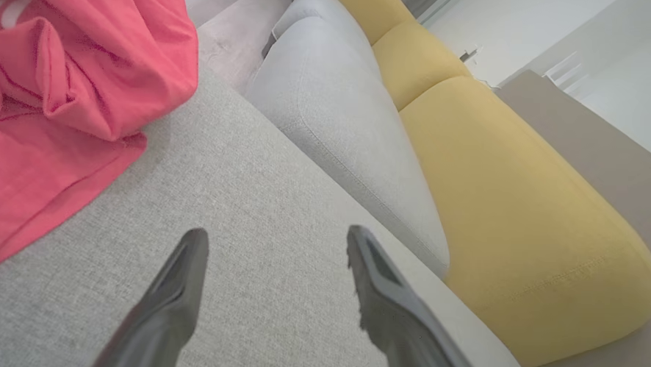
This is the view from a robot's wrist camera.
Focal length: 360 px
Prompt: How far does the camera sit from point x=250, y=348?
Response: 0.203 m

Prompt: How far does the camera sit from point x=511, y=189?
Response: 1.001 m

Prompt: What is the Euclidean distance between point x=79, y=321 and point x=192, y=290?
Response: 0.104 m

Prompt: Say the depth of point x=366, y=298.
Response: 0.085 m

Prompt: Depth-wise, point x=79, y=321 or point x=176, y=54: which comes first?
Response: point x=79, y=321

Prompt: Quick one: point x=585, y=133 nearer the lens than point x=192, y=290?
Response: no

